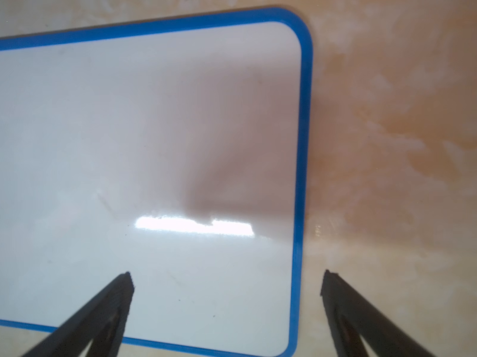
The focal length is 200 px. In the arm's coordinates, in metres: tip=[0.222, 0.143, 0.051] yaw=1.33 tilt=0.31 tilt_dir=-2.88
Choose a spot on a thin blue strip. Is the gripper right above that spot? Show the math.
Thin blue strip: pixel (270, 14)
Spot straight below the gripper: (234, 240)
Offset right in the picture ≈ 0.018 m
Offset up in the picture ≈ 0.126 m
Picture right, in the arm's axes = (cos(yaw), sin(yaw)) = (cos(1.33), sin(1.33)) = (0.238, 0.971)
Picture up, in the arm's axes = (-sin(yaw), cos(yaw)) = (-0.971, 0.238)
Move = offset right * picture right + offset up * picture up = 0.018 * (0.238, 0.971) + 0.126 * (-0.971, 0.238) = (-0.118, 0.047) m
Goal = tip + move = (0.222, 0.143) + (-0.118, 0.047) = (0.104, 0.190) m
Distance to move = sqrt((-0.118)^2 + 0.047^2) = 0.127 m
Lined up (within 0.02 m)? 0.127 >= 0.02, so no
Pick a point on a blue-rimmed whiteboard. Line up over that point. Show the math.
Blue-rimmed whiteboard: pixel (123, 139)
Spot straight below the gripper: (234, 240)
Offset right in the picture ≈ -0.074 m
Offset up in the picture ≈ 0.064 m
Picture right, in the arm's axes = (cos(yaw), sin(yaw)) = (cos(1.33), sin(1.33)) = (0.238, 0.971)
Picture up, in the arm's axes = (-sin(yaw), cos(yaw)) = (-0.971, 0.238)
Move = offset right * picture right + offset up * picture up = -0.074 * (0.238, 0.971) + 0.064 * (-0.971, 0.238) = (-0.080, -0.057) m
Goal = tip + move = (0.222, 0.143) + (-0.080, -0.057) = (0.142, 0.086) m
Distance to move = sqrt((-0.080)^2 + (-0.057)^2) = 0.098 m
Lined up to begin with (within 0.02 m)? 0.098 >= 0.02, so no
